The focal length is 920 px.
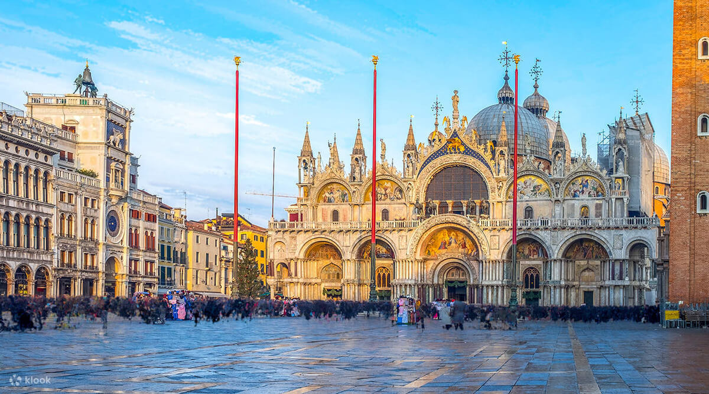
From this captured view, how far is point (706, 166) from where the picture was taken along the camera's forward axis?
155ft

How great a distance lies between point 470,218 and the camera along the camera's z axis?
244ft

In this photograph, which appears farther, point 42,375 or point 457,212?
point 457,212

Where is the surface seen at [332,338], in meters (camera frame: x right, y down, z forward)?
(-0.66, 4.34, 28.28)

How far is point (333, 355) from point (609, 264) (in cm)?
5390

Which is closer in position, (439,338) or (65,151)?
(439,338)

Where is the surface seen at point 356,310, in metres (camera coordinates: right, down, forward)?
(0.12, 6.41, 52.16)

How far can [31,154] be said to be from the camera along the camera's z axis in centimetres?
5938

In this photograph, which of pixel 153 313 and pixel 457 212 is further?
pixel 457 212

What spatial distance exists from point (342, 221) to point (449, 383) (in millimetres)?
63836

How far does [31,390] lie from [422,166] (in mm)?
66149

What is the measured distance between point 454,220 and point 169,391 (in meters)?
61.5

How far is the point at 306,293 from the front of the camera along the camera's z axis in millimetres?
79750

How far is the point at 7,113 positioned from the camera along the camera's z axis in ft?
206

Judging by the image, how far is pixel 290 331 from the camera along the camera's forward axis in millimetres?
32781

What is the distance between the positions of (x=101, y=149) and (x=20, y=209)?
42.7 ft

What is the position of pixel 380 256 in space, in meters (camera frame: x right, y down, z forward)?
(2.24, 5.04, 78.75)

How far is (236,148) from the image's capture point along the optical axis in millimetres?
50188

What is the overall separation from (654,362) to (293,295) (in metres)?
61.9

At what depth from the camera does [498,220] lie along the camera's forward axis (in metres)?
72.9

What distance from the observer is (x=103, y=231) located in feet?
227

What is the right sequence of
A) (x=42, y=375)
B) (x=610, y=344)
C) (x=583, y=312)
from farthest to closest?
(x=583, y=312) > (x=610, y=344) > (x=42, y=375)

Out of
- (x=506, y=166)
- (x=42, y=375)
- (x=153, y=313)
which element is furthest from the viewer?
(x=506, y=166)
